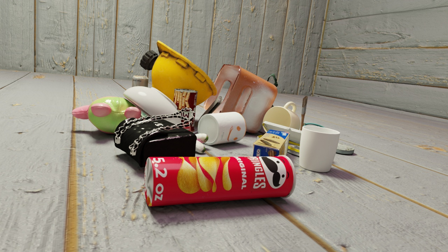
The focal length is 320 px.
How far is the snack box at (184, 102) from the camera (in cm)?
94.3
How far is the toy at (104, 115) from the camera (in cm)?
84.3
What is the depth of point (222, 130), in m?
0.807
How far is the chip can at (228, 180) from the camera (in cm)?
48.2
